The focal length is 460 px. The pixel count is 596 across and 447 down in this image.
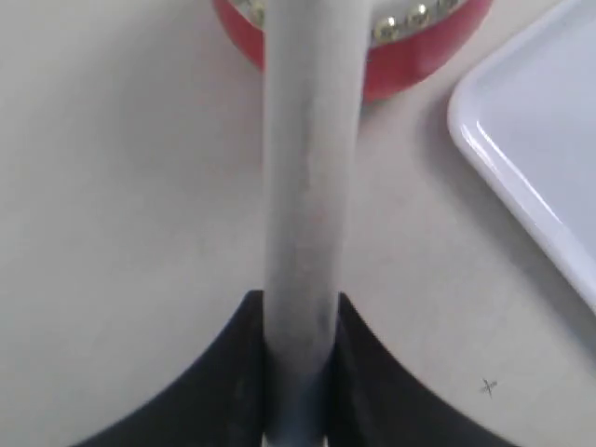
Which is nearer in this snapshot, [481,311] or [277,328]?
[277,328]

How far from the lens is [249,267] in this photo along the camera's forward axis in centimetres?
26.8

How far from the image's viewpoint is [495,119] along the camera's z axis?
253 millimetres

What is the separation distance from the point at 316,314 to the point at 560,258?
0.684ft

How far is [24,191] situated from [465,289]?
0.884ft

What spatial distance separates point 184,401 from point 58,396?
0.259 m

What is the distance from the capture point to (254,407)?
0.253 feet

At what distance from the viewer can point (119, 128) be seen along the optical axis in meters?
0.283

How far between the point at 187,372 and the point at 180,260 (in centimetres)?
20.2

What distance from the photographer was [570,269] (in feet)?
0.793

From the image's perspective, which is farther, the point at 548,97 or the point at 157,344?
the point at 157,344

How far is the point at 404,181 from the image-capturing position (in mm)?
259

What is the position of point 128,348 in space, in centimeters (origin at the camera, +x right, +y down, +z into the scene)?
(-9.9, 8.7, 27.4)

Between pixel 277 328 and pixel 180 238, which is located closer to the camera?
pixel 277 328

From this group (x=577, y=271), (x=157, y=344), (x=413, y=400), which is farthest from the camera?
(x=157, y=344)

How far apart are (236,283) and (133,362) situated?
77mm

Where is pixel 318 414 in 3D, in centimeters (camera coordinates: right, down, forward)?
(0.4, 4.2, 9.2)

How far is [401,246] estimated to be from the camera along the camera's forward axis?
257 millimetres

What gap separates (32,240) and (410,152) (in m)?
0.235

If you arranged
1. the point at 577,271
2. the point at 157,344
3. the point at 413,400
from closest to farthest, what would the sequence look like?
the point at 413,400, the point at 577,271, the point at 157,344

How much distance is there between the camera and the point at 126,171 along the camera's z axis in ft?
0.922

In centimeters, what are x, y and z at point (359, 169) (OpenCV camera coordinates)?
(3.6, -1.9, 26.3)

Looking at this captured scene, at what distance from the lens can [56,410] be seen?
277mm
